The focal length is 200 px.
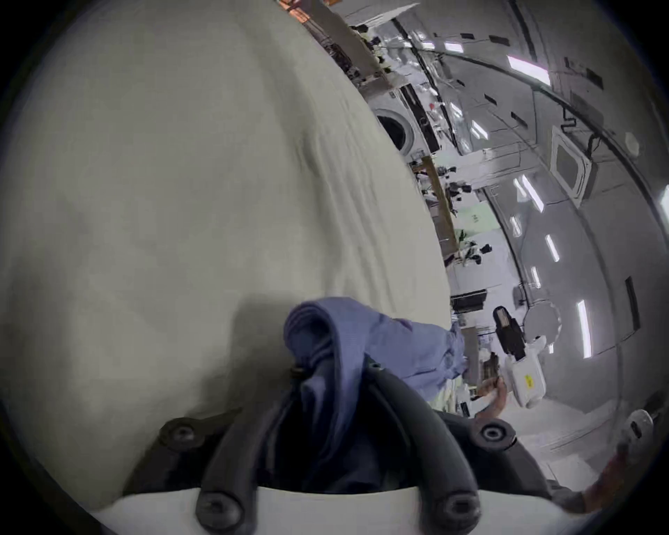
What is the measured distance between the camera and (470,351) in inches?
113.13

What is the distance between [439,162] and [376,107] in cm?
633.1

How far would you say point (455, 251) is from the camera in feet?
7.561

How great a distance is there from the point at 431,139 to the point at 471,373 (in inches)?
144.16

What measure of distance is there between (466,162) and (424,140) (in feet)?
19.848

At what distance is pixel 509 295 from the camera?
17.972 feet

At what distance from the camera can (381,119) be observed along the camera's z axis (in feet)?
3.512

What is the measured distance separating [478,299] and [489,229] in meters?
2.677

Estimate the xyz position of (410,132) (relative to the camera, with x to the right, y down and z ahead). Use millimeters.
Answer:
(523, -943, 1104)

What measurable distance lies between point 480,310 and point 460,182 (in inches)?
187.81

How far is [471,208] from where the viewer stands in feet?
15.117

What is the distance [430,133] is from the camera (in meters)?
1.086

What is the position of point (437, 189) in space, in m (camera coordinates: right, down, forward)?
(0.897, -0.684, 1.495)

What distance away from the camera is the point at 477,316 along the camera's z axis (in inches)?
243.71

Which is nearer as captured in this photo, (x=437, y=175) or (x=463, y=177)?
(x=437, y=175)

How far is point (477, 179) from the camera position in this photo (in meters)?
5.237

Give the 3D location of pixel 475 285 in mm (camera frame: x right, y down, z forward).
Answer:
(3582, 451, 4234)

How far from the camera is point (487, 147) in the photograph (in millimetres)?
5092

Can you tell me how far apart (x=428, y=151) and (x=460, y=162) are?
5.981m
